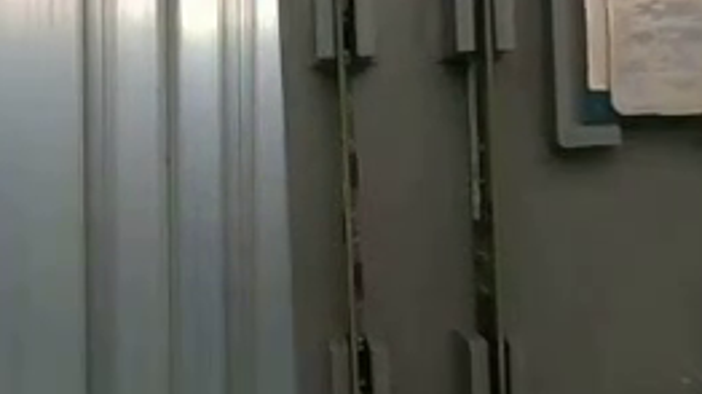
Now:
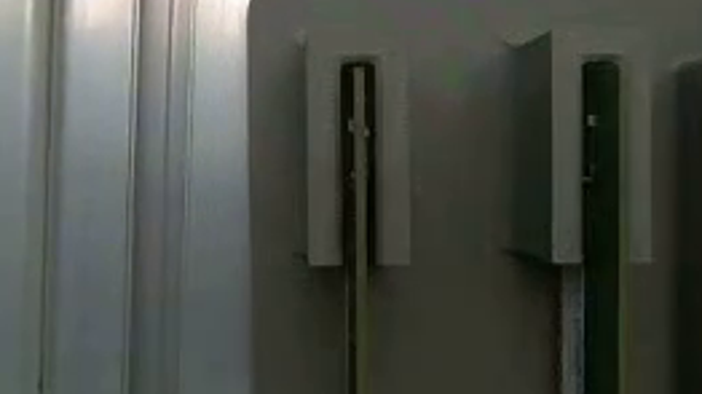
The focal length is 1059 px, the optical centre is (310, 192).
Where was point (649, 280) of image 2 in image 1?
[526, 73]
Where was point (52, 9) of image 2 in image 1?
out of view
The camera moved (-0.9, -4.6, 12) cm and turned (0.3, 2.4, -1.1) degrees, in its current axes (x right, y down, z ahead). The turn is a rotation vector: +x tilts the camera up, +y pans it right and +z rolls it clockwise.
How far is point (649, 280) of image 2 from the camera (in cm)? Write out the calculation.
Same point in image 1: (526, 73)
Lens distortion: small
Corrected for the turn = (526, 73) rotated by (-0.3, -2.4, 1.1) degrees = (482, 83)
Disparity in y = 83 - 280 = -197 px
Pixels from centre = 83 - 192 = -109 px
Depth = (focal length * move down - pixels from centre * move ahead) / disparity = (1059 * (-4.6) - (-109) * 12) / (-197) = (-4871.4 - (-1308)) / (-197) = -3563.4 / (-197) = 18.1 cm
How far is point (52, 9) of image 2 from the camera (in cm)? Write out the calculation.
Same point in image 1: out of view, so can't triangulate
Estimated depth ≈ 18.5 cm
